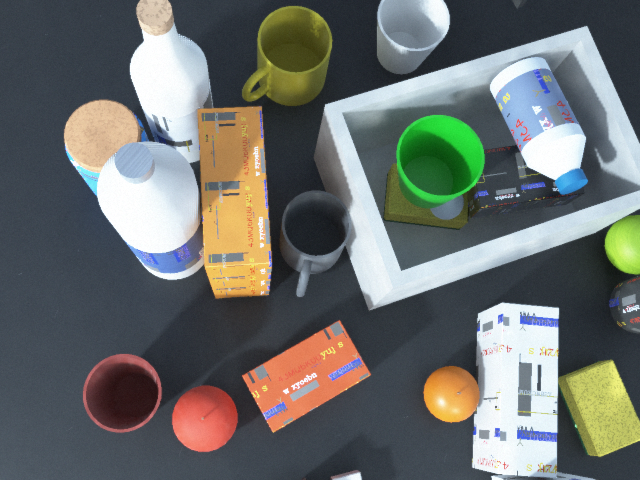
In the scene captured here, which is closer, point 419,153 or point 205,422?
point 205,422

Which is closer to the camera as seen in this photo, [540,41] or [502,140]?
[540,41]

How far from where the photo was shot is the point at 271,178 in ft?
3.140

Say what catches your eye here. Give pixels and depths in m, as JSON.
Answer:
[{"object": "cup", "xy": [409, 32], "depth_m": 1.006}, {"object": "mug", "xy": [313, 234], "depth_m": 0.942}]

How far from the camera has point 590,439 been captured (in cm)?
88.6

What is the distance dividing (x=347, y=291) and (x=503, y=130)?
288mm

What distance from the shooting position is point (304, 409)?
831mm

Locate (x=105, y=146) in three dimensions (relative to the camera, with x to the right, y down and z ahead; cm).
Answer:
(-22.1, -9.7, 81.0)

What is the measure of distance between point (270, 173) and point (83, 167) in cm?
23.5

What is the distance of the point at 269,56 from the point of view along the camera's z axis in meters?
0.987

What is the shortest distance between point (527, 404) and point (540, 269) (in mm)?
200

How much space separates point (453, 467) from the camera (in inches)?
35.41

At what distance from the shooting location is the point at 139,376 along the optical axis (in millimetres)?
890

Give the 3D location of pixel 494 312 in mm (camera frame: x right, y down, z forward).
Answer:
(194, 81, 872)

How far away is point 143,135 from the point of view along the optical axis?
0.834m

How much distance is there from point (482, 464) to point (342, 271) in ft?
0.884

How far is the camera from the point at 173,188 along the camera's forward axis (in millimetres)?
675

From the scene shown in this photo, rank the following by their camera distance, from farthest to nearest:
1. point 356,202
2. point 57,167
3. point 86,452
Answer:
point 57,167
point 86,452
point 356,202
